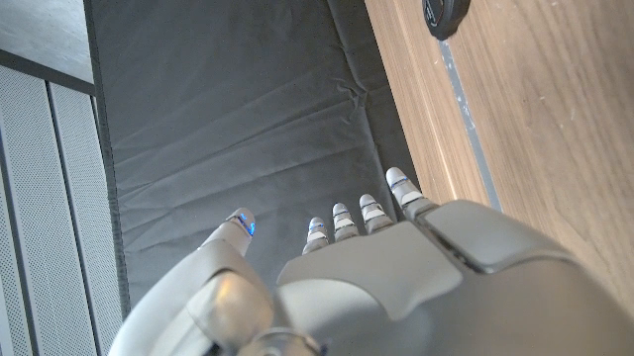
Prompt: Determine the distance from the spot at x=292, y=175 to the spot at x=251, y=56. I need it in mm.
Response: 315 millimetres

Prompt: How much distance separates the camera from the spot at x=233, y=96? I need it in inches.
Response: 23 inches

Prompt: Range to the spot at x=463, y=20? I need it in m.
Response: 0.22 metres

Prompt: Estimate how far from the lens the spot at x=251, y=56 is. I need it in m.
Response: 0.58 metres

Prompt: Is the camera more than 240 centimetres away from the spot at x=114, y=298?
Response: no

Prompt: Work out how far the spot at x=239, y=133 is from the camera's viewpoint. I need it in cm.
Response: 57 centimetres

